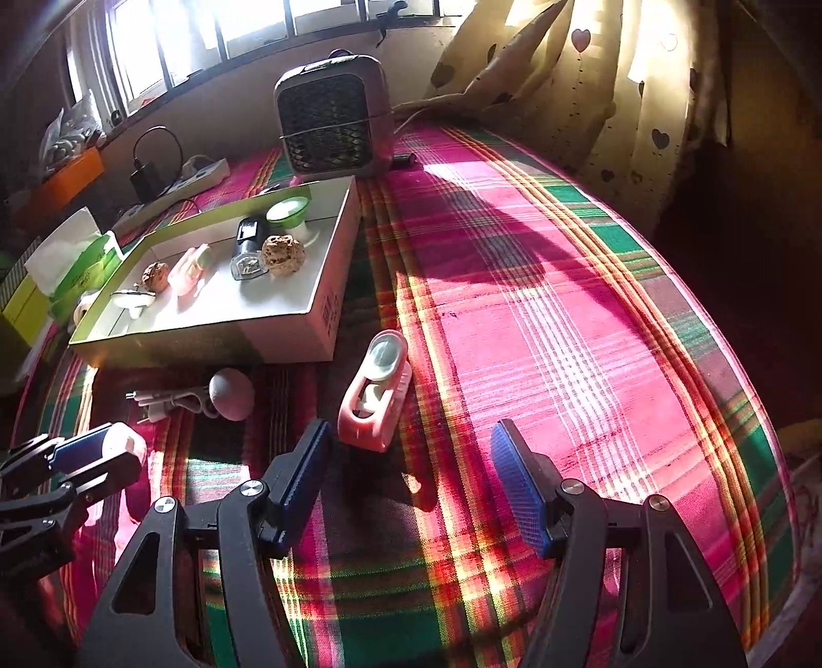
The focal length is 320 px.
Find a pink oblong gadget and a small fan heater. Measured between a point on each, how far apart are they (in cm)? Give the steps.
Pink oblong gadget: at (376, 399), depth ~ 11.9 cm
Small fan heater: at (334, 118), depth ~ 23.1 cm
Gap in the image plane ~ 23.5 cm
Depth gap = 23.1 - 11.9 = 11.2 cm
Total distance = sqrt(gap in the image plane**2 + depth gap**2) = sqrt(23.5**2 + 11.2**2) = 26.0 cm
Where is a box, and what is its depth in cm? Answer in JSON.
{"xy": [206, 345], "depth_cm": 14.0}
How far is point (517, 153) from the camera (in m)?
0.317
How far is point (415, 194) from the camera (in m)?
0.256
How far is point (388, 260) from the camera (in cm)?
19.9
